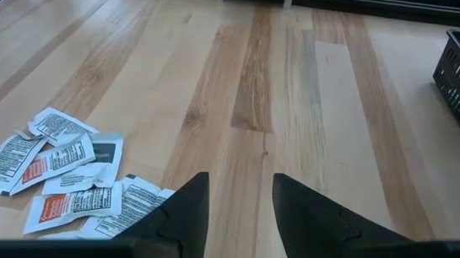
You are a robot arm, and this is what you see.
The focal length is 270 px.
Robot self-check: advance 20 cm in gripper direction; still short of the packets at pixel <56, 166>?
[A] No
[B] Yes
A
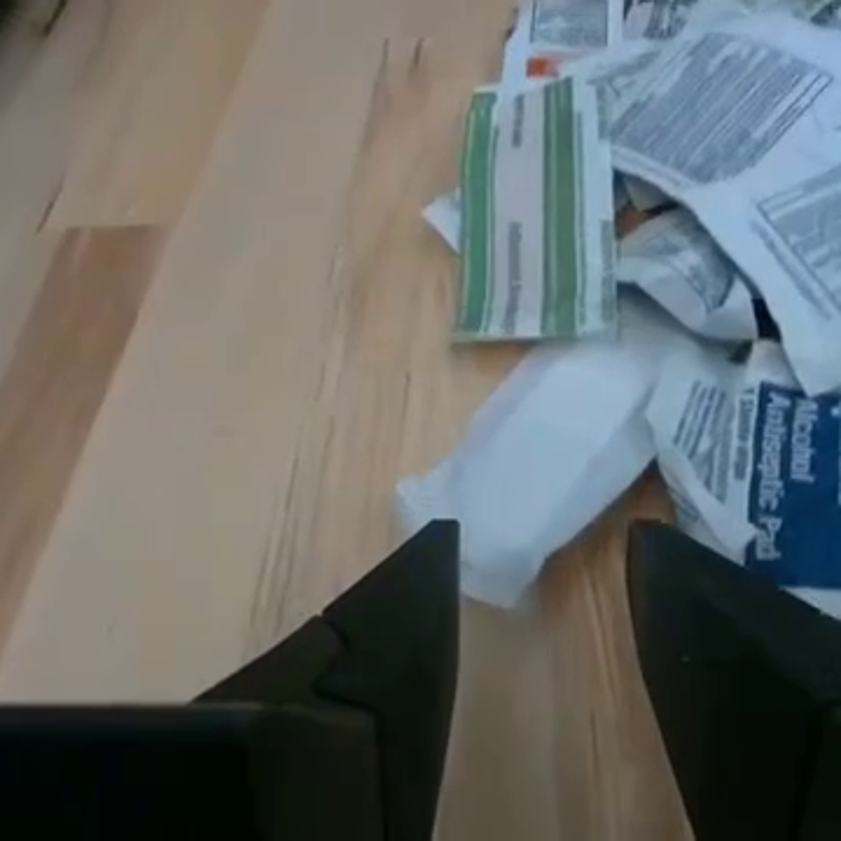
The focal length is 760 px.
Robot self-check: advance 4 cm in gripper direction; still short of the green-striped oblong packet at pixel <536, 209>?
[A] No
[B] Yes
B
